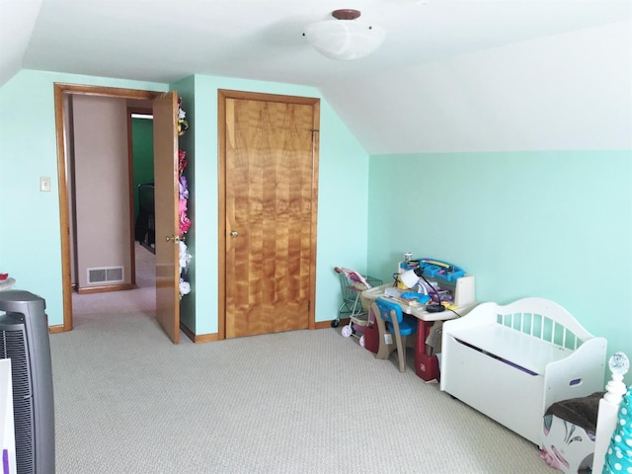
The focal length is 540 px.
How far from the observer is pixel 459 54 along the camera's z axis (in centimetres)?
293

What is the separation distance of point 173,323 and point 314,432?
1727 millimetres

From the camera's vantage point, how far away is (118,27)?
2.64 metres

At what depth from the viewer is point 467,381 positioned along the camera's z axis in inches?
120

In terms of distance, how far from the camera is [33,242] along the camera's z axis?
4168mm

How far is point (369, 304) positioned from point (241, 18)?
2.39m

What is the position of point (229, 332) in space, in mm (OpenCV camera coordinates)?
(-685, 756, 4262)

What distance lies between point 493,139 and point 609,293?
113cm

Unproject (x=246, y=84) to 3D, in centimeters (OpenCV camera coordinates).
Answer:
(-53, -115, 406)

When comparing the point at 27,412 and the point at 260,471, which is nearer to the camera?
the point at 27,412

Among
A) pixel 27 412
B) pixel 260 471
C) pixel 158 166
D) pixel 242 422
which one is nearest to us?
pixel 27 412

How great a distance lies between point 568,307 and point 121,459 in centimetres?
244

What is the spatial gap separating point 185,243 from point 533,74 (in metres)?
2.76

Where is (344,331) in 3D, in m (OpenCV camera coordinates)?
(0.23, 0.76, 4.33)

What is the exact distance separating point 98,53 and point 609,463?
3.33 metres

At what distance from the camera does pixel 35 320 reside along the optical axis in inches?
57.8

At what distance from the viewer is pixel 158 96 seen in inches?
165

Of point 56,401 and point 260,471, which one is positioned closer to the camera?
point 260,471

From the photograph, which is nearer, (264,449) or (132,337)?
(264,449)

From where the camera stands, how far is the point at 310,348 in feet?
13.5

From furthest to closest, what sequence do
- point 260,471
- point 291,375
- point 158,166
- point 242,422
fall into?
point 158,166
point 291,375
point 242,422
point 260,471

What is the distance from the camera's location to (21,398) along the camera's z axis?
4.81 feet

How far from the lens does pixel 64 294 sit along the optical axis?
4316 millimetres
